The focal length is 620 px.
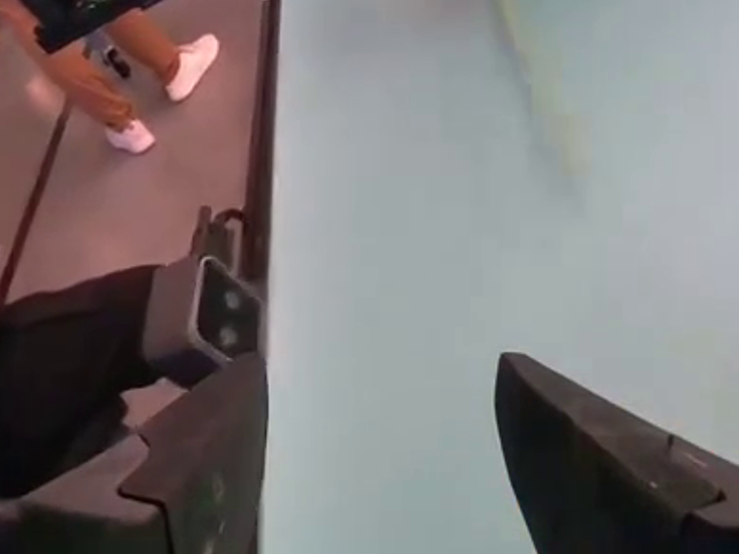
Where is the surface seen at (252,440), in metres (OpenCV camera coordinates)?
(-0.019, 0.026, 0.097)

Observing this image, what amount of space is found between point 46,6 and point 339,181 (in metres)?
0.424

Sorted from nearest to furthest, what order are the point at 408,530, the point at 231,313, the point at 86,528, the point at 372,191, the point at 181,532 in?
the point at 86,528 < the point at 181,532 < the point at 408,530 < the point at 231,313 < the point at 372,191

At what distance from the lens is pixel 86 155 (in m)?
2.044

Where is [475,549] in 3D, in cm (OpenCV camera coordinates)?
(3.4, 8.9, 20.3)

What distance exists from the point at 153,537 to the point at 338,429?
0.194 meters

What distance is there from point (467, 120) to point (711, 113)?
0.338 ft

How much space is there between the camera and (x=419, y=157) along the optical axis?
0.306 m

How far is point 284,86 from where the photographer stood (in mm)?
383

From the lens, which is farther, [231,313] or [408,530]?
[231,313]

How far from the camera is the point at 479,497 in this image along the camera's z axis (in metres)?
0.211

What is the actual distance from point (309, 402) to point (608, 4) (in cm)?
23.7

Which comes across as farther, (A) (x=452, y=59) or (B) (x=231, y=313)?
(A) (x=452, y=59)

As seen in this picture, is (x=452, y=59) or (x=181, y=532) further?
(x=452, y=59)

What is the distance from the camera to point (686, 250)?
23.0cm

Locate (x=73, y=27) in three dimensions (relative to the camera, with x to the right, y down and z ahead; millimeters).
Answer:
(-286, -240, 572)

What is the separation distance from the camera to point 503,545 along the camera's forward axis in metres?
0.200

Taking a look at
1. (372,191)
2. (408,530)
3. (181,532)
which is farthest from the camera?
(372,191)

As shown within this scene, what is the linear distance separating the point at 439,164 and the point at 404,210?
0.094 ft

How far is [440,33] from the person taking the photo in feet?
1.136

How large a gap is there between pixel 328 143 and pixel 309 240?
65 mm

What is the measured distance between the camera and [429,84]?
33.0 cm

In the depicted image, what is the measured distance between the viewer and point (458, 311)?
255mm
